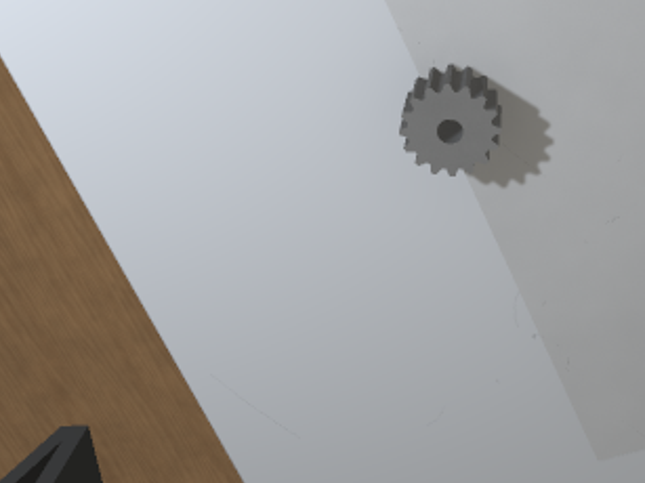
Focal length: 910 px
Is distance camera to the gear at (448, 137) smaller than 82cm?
Yes.
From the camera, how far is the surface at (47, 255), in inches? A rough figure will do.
56in.
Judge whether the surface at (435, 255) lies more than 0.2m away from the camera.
Yes.
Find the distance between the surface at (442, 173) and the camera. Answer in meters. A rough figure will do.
0.36m.
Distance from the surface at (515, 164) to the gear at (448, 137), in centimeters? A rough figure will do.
4cm.
